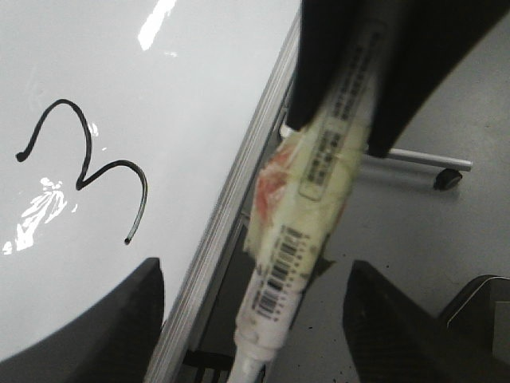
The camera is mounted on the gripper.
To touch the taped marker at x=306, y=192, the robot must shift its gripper 1.3 cm right, 3.4 cm up and 1.0 cm back.
